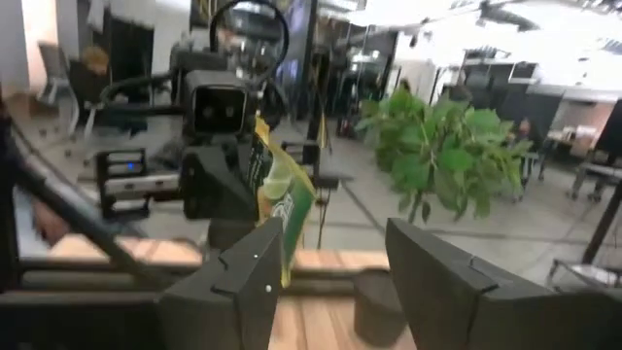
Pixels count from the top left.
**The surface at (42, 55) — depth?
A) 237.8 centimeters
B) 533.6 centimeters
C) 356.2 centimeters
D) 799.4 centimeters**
C) 356.2 centimeters

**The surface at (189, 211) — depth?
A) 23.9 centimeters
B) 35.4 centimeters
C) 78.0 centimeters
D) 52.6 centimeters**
A) 23.9 centimeters

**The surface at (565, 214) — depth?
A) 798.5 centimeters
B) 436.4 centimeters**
B) 436.4 centimeters

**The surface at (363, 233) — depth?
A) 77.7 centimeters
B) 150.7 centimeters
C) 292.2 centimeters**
C) 292.2 centimeters

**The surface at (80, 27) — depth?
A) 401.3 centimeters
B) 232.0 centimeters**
A) 401.3 centimeters

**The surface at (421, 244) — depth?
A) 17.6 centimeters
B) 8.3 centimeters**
B) 8.3 centimeters

